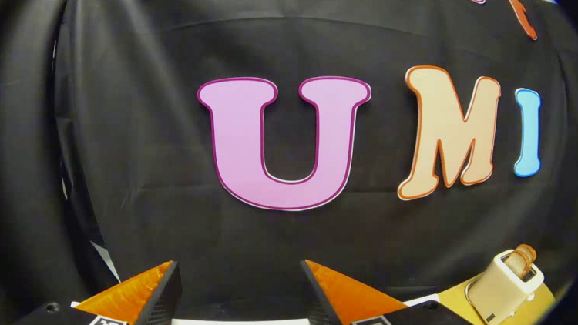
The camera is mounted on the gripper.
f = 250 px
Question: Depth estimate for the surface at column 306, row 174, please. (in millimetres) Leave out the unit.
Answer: 441

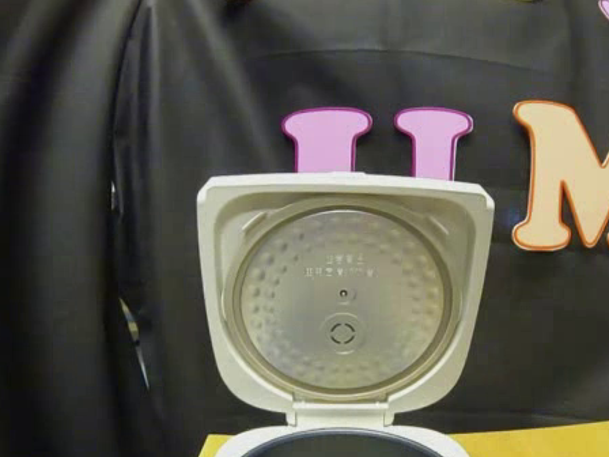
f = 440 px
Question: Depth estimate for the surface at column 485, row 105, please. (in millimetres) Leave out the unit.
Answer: 641

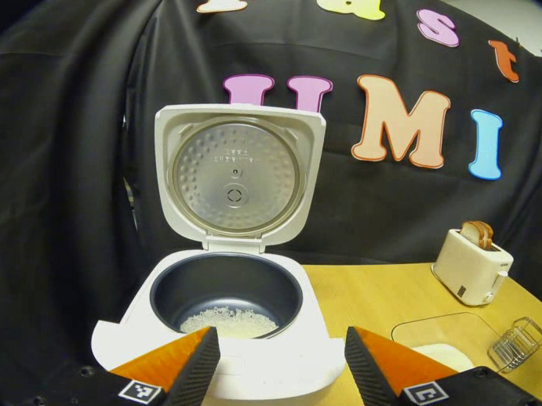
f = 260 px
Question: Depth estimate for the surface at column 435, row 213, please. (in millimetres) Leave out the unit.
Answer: 697

